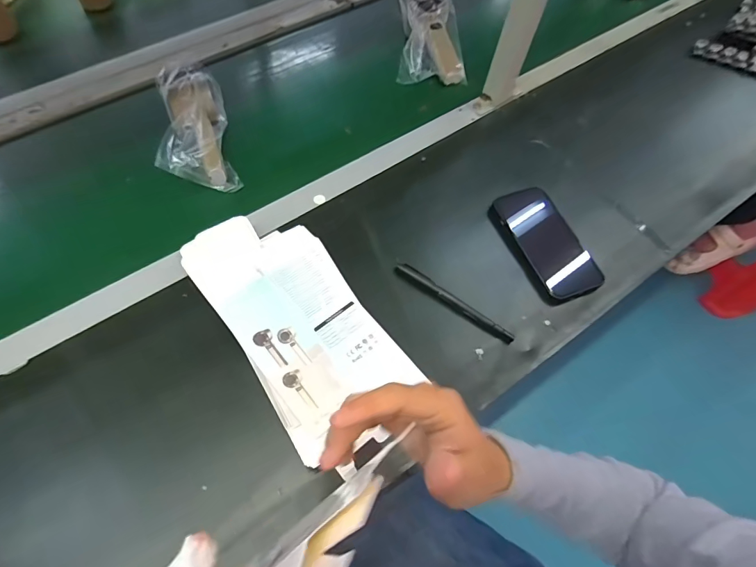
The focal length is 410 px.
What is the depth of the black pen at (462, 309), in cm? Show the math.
Edge pixels: (396, 265), (513, 341)
Physical span across the view ≈ 15.6 cm
Span in the image = √((513 - 396)² + (341 - 265)²) = 140 px
Depth = focal length × physical span / span in the image = 410 × 15.6 / 140 = 45.7 cm
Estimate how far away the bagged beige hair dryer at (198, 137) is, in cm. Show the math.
Edge pixels: (198, 69), (198, 184)
Physical span across the view ≈ 15.2 cm
Span in the image = 184 - 69 = 115 px
Depth = focal length × physical span / span in the image = 410 × 15.2 / 115 = 54.2 cm
